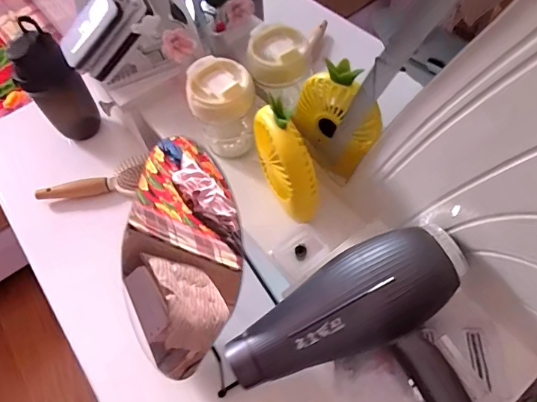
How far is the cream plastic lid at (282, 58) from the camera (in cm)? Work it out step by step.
Endpoints: (246, 54), (309, 54)
True span: about 7.2 cm
Span in the image = 309 - 246 = 63 px
Focal length: about 430 px
Distance from the camera = focal length * true span / span in the image = 430 * 7.2 / 63 = 49.1 cm
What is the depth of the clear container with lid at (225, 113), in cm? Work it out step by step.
Endpoints: (220, 57), (220, 156)
True span: about 11.8 cm
Span in the image = 156 - 57 = 99 px
Distance from the camera = focal length * true span / span in the image = 430 * 11.8 / 99 = 51.3 cm
